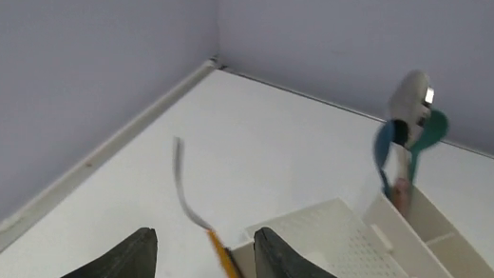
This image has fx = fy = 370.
Input: how much distance between gripper fingers and the teal spoon seen at 436,127
I need it in inches.
Output: 10.7
